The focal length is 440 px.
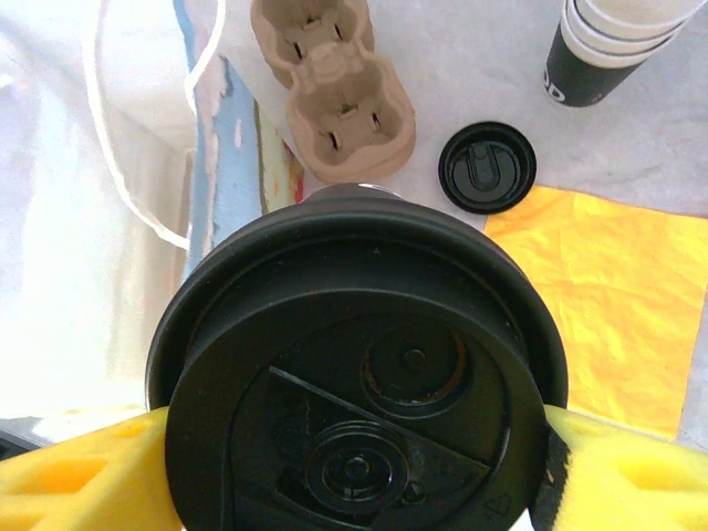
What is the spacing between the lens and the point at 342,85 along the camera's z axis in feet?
1.305

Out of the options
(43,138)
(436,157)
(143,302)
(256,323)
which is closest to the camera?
(256,323)

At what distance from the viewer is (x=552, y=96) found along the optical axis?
423mm

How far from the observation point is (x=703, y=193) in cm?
40.2

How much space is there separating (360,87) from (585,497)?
1.312 ft

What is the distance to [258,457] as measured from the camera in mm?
80

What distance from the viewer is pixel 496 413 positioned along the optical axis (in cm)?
8.0

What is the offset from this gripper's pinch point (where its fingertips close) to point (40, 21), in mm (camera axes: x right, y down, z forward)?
(-179, -176, 155)

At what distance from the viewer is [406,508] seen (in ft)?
0.282

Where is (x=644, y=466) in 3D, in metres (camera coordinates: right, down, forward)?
(0.047, 0.032, 0.069)

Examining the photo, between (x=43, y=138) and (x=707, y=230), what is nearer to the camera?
(x=43, y=138)

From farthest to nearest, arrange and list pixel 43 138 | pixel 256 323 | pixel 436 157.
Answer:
pixel 436 157 → pixel 43 138 → pixel 256 323

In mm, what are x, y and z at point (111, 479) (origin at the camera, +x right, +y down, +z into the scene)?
(-35, 31, 63)

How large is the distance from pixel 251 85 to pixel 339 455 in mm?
490

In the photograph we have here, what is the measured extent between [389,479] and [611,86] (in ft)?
1.386

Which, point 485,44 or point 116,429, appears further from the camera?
point 485,44

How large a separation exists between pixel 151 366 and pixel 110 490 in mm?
29

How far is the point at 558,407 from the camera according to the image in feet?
0.287

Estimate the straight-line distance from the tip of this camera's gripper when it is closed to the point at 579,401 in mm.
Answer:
375

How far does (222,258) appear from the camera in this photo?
0.079 metres

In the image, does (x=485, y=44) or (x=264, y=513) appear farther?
(x=485, y=44)

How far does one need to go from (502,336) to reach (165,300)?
1.198 ft

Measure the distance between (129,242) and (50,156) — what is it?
3.25 inches

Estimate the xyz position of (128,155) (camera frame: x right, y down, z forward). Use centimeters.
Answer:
(-17.8, -9.0, 34.9)

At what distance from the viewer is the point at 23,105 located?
0.890 feet

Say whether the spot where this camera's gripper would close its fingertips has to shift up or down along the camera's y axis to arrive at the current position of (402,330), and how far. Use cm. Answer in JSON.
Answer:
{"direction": "up", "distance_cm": 2.4}

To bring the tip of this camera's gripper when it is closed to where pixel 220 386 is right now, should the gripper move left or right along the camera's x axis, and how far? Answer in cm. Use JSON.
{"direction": "left", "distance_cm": 2.3}
